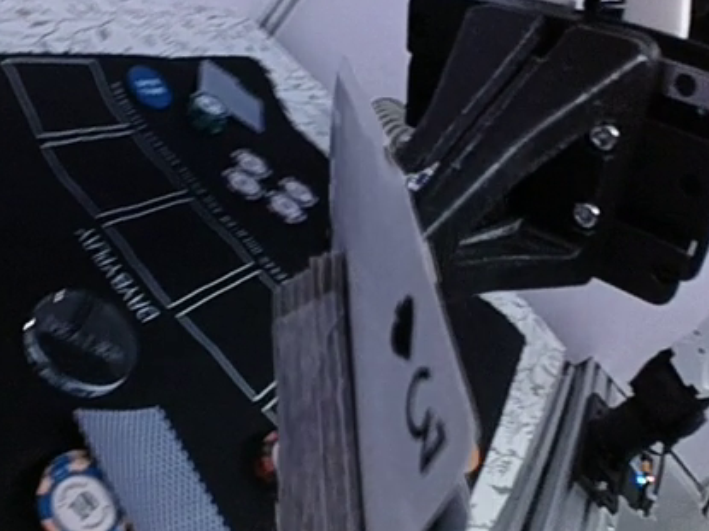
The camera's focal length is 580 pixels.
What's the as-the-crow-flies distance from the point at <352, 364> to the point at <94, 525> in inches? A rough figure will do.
about 7 in
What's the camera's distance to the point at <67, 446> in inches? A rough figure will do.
about 9 in
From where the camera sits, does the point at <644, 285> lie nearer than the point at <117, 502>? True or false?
true
